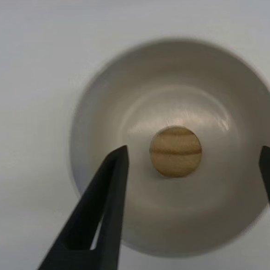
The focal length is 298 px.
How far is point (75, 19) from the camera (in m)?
0.218
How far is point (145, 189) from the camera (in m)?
0.216
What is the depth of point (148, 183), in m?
0.216
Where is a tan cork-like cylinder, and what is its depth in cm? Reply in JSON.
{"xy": [176, 152], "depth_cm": 20.4}
